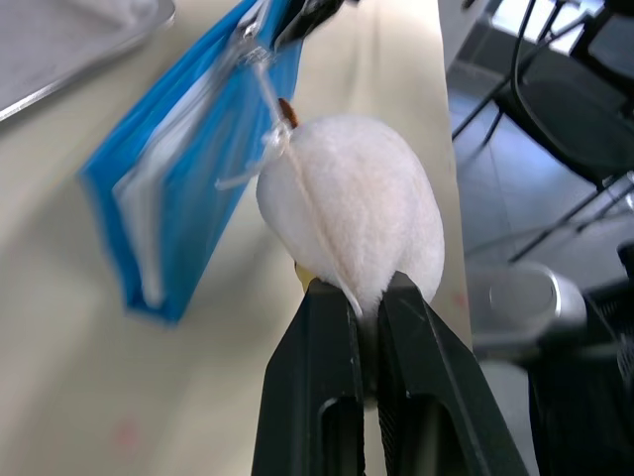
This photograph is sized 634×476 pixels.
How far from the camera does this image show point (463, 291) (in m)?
0.202

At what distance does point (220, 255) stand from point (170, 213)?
0.058 metres

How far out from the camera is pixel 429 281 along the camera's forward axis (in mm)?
91

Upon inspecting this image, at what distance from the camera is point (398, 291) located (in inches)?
2.91

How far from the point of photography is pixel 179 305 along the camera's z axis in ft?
0.492

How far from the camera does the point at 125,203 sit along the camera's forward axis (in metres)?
0.103

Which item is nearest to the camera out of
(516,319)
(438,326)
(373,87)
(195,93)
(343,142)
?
(438,326)

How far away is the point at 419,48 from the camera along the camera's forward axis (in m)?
0.356

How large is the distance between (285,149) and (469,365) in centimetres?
5.8

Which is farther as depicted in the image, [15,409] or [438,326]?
[15,409]

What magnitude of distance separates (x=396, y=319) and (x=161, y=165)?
0.255ft

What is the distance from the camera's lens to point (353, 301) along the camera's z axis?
7.3cm

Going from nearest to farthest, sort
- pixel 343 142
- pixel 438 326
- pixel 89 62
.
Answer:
pixel 438 326 < pixel 343 142 < pixel 89 62

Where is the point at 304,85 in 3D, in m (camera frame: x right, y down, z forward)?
(-0.009, -0.107, 0.274)

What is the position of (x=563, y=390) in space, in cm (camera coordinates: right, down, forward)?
(21.1, 13.1, 33.1)

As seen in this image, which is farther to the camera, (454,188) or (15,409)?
(454,188)

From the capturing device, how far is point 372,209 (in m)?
0.080

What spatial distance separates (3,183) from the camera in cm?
16.7

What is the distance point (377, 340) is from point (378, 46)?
0.328m

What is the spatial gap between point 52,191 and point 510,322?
378mm

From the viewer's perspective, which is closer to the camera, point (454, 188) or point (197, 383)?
point (197, 383)

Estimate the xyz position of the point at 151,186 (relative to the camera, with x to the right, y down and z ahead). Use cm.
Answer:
(-4.5, -1.4, 10.5)

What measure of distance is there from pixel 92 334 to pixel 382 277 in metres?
0.117
